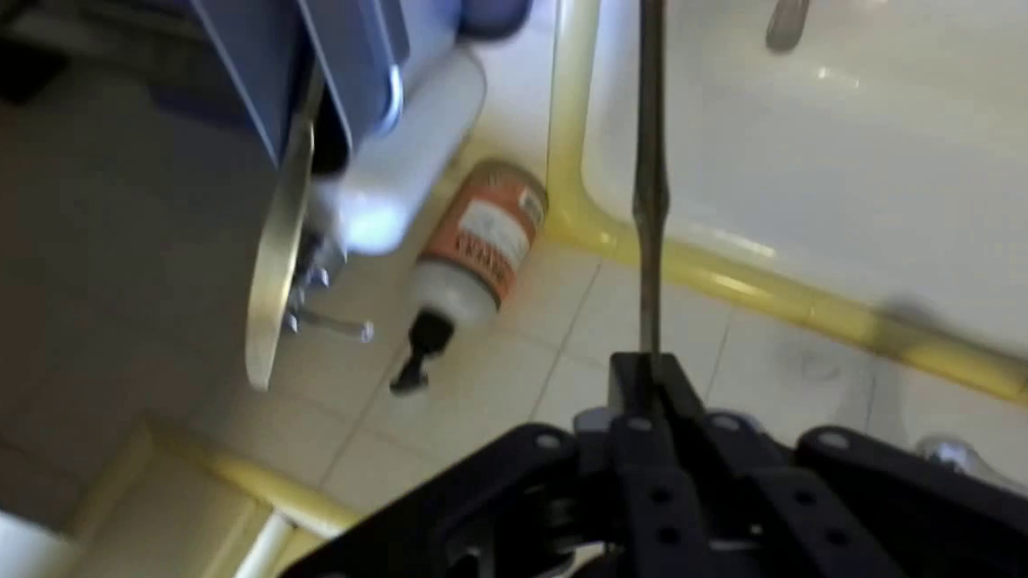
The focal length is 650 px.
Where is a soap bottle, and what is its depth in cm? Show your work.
Location: (470, 260)
Endpoints: (394, 392), (525, 170)
Size in the image = sqrt((525 - 394)**2 + (392 - 170)**2) = 258 px
Physical size ~ 18.4 cm
Depth = focal length * physical size / size in the image = 650 * 18.4 / 258 = 46.4 cm
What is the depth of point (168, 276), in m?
0.49
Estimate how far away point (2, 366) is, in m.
0.46
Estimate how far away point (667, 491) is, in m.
0.10
